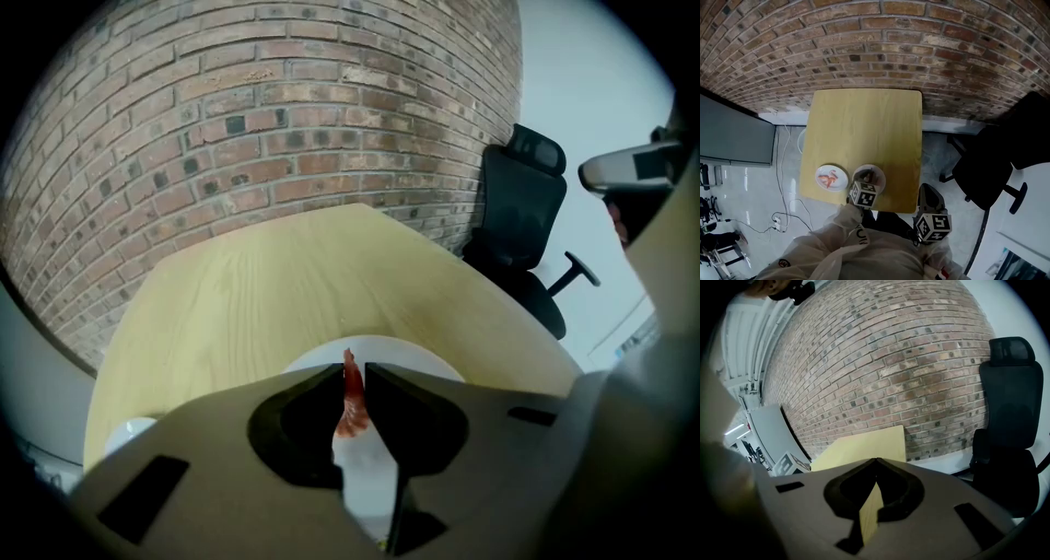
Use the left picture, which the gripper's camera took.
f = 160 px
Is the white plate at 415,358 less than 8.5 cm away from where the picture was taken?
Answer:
nope
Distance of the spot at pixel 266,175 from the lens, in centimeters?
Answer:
32.9
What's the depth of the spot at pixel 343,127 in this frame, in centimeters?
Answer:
32.6
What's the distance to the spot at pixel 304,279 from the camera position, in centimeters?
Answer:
20.8
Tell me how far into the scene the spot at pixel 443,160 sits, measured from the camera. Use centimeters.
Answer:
48.9
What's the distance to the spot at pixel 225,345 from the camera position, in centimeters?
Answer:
13.5
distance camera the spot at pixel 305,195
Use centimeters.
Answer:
40.1
